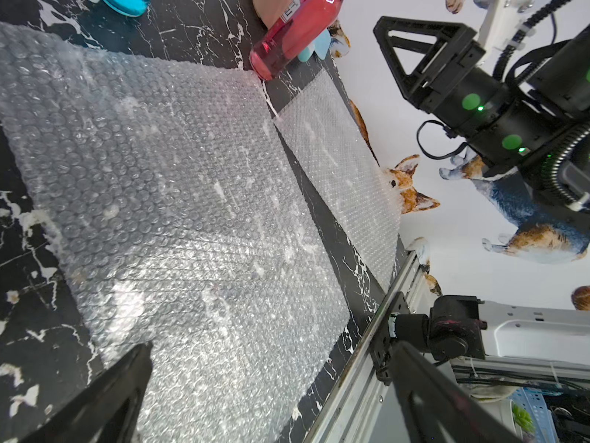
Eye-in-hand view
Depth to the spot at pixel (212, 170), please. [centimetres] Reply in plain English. I'd say 28.1 cm.
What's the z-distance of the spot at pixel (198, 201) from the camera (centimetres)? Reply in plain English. Around 25.6 cm.
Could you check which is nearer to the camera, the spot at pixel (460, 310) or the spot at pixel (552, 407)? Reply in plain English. It looks like the spot at pixel (460, 310) is nearer.
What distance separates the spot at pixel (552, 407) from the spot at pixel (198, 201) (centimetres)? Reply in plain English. They're about 148.0 cm apart.
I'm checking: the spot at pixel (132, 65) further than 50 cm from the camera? no
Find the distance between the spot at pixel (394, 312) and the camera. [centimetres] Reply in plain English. It's roughly 52.8 cm from the lens.
